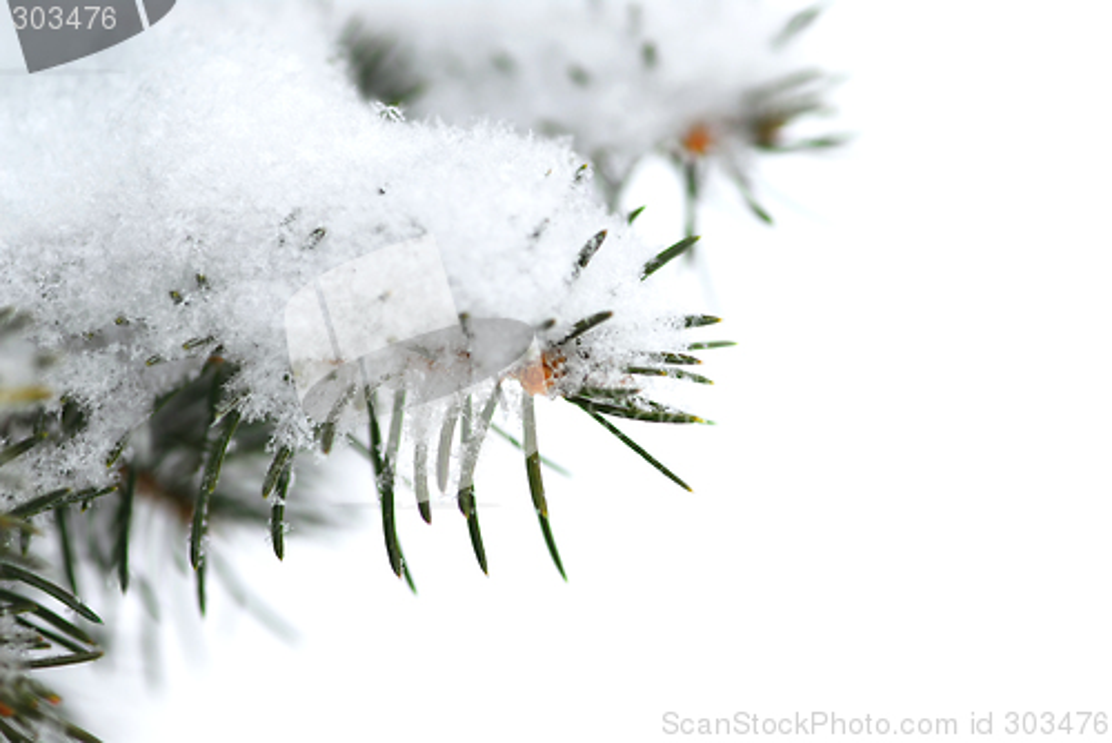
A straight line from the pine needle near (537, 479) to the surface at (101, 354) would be 2 inches long.
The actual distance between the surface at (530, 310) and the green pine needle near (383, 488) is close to 1 inch.
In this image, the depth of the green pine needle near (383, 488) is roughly 3 inches.
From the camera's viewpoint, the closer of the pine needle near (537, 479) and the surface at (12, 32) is the pine needle near (537, 479).
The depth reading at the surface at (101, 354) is 4 inches.
